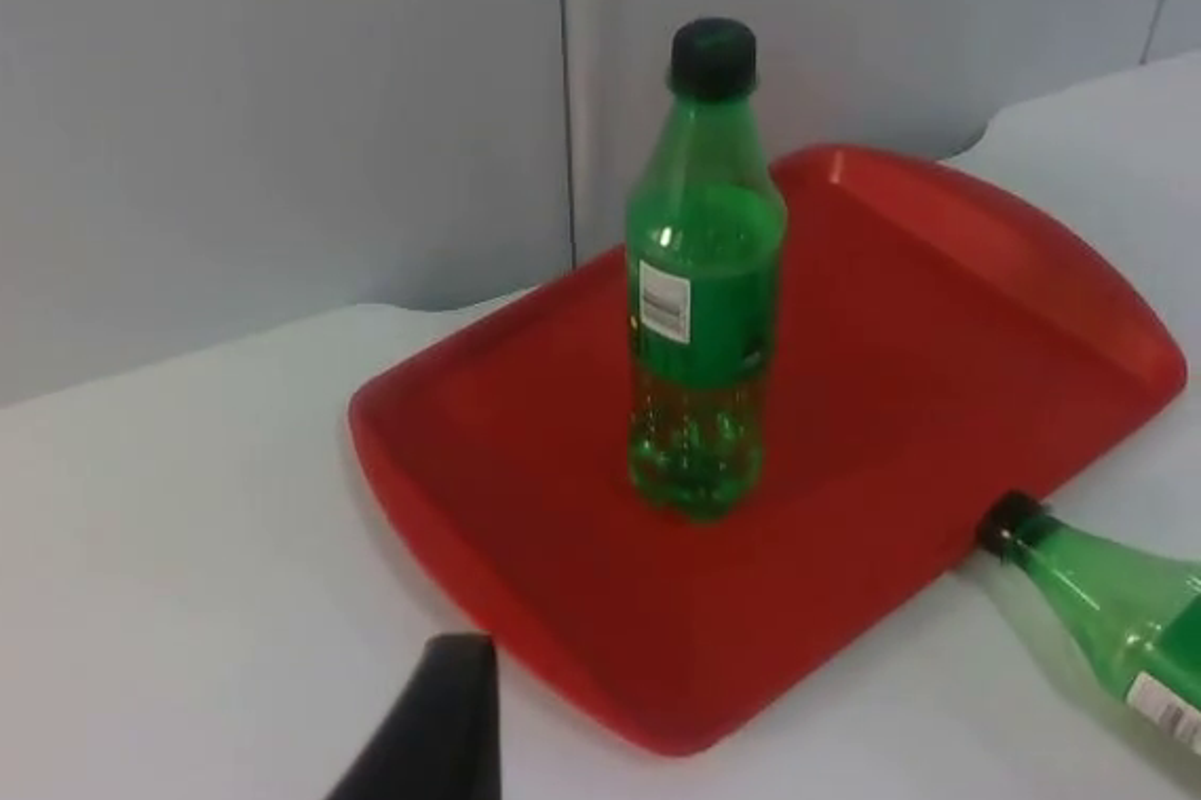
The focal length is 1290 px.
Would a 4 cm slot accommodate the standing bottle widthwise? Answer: no
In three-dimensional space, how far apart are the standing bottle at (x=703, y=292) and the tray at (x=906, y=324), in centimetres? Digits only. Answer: 23.6
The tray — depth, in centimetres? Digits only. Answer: 68.5
